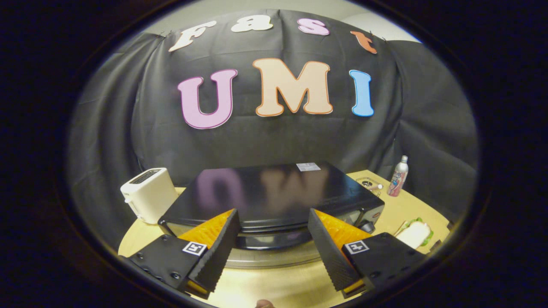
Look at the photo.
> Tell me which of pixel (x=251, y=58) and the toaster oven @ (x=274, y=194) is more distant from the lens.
Pixel (x=251, y=58) sits farther back.
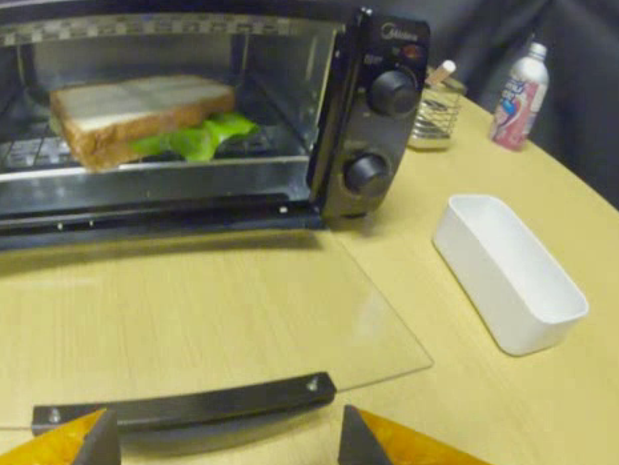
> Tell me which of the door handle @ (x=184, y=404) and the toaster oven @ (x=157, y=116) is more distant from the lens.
The toaster oven sits farther back.
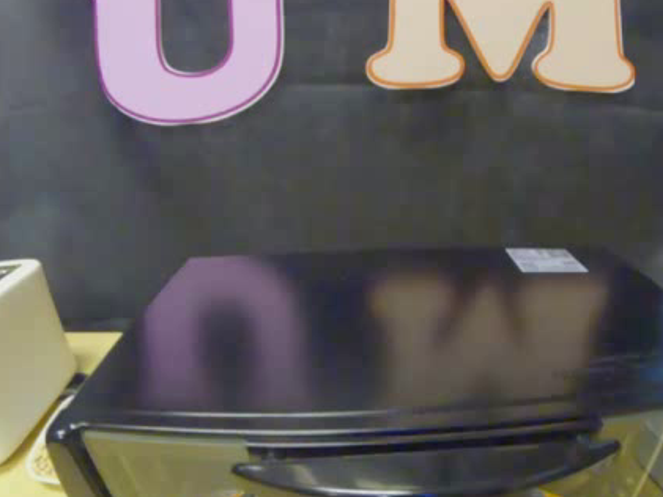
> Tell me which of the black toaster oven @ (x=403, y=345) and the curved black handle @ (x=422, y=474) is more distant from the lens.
The black toaster oven sits farther back.
